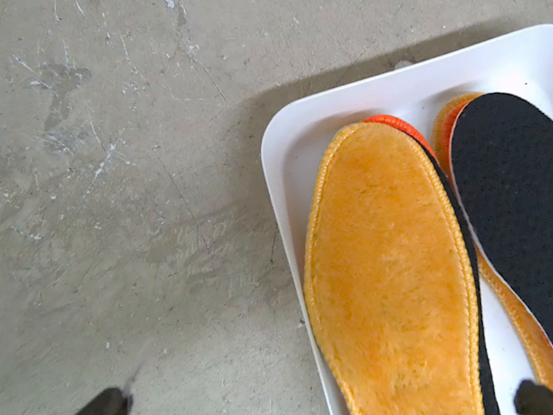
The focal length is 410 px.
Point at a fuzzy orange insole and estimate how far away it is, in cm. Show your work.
Position in the image: (392, 302)
Edge pixels: (324, 355), (477, 330)
Apparent size = √((477 - 324)² + (355 - 330)²) = 155 px
Actual size ≈ 7.3 cm
Distance from the camera = focal length × actual size / apparent size = 410 × 7.3 / 155 = 19.3 cm
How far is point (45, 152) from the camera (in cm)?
24.5
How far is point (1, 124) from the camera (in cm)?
24.8
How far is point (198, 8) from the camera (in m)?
0.267
